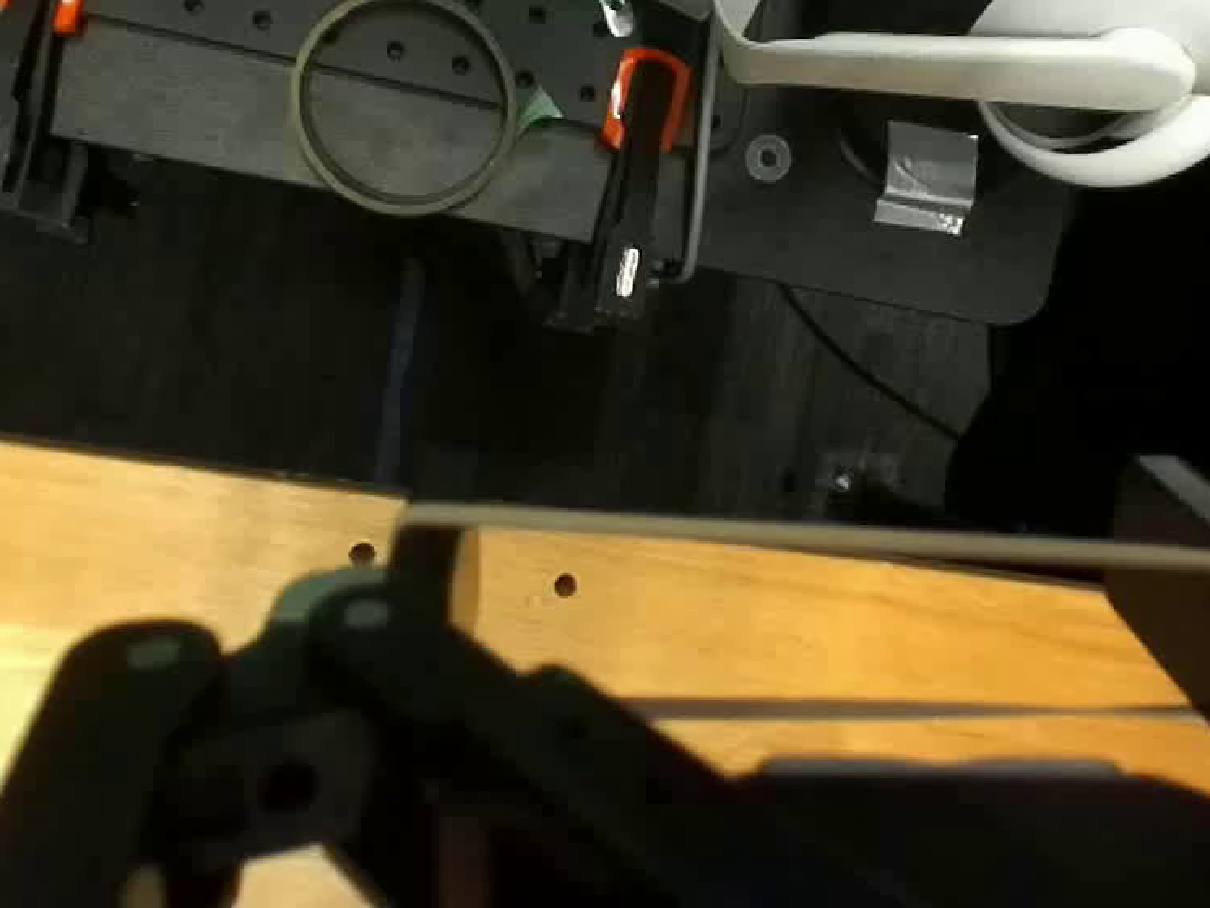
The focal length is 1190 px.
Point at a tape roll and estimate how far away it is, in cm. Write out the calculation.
Position in the image: (457, 195)
Opposite edges: (319, 19), (485, 184)
Size in the image = √((485 - 319)² + (184 - 19)²) = 234 px
Actual size ≈ 8.5 cm
Distance from the camera = focal length · actual size / size in the image = 1190 · 8.5 / 234 = 43.2 cm
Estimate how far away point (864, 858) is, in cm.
8.1
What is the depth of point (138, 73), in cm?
44.1
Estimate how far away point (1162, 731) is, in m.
0.505
